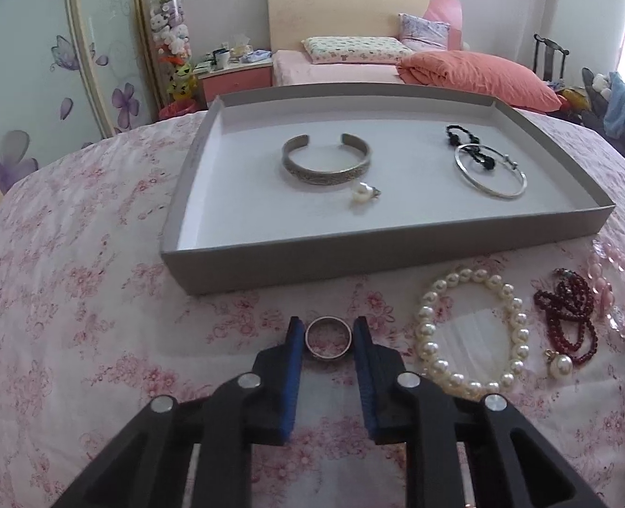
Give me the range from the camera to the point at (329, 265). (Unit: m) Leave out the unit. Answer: 0.136
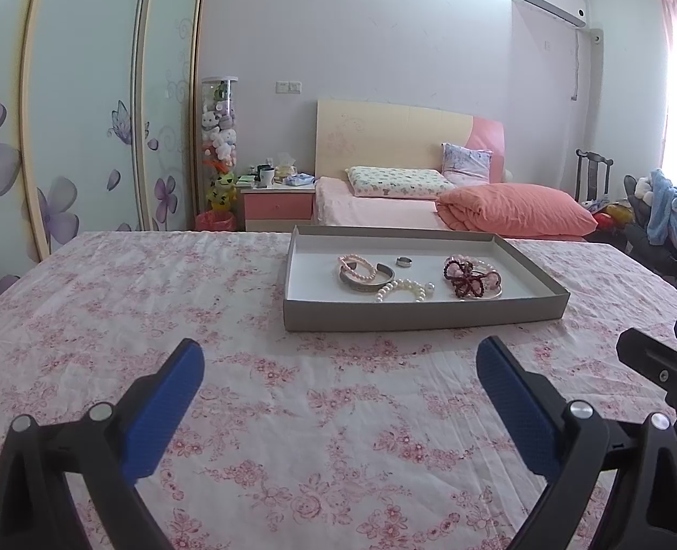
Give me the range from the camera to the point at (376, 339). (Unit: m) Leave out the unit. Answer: 0.310
